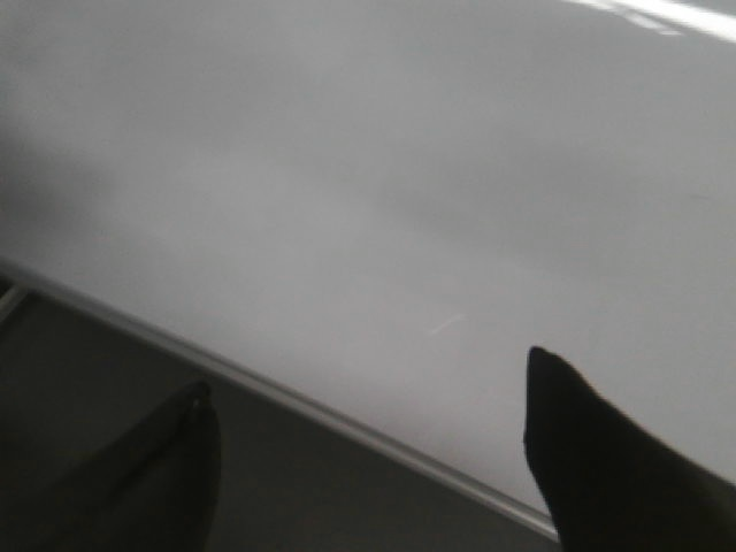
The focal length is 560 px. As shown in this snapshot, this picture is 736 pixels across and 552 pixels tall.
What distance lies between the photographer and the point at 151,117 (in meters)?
0.40

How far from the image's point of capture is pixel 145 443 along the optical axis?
8.7 cm

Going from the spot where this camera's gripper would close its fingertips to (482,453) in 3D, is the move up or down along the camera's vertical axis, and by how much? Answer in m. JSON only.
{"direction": "down", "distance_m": 0.105}

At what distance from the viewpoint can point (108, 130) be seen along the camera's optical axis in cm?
42.1

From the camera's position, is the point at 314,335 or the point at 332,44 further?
the point at 314,335

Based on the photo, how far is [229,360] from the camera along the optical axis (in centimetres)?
46.5

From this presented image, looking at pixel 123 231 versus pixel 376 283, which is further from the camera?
pixel 123 231

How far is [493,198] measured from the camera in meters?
0.34

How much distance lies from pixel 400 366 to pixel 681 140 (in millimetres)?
223

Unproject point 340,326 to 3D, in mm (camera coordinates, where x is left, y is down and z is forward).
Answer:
(17, 46, 412)

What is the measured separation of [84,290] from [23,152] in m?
0.12

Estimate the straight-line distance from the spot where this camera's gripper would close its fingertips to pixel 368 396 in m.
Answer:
0.32

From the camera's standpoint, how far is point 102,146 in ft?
1.41

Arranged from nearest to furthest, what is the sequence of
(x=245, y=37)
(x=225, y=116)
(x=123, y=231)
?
(x=245, y=37) → (x=225, y=116) → (x=123, y=231)

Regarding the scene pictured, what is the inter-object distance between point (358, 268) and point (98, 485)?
0.32m

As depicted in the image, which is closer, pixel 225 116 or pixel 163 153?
pixel 225 116

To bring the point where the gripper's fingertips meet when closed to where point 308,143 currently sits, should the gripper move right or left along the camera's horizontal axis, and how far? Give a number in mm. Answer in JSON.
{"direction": "left", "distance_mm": 39}

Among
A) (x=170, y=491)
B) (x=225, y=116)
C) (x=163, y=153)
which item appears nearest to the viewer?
(x=170, y=491)

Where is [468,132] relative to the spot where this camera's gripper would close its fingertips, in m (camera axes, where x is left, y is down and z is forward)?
(-0.057, -0.107, 0.209)

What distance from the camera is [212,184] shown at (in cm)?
40.7

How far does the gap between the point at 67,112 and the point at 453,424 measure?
1.204 feet

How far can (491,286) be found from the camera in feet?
1.17

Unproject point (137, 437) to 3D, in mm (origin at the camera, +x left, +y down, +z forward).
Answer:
(35, 27, 89)

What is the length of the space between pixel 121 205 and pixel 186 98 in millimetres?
112

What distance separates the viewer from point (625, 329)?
0.34 m

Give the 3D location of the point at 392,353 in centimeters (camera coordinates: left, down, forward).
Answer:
(-2.0, 6.5, 40.4)
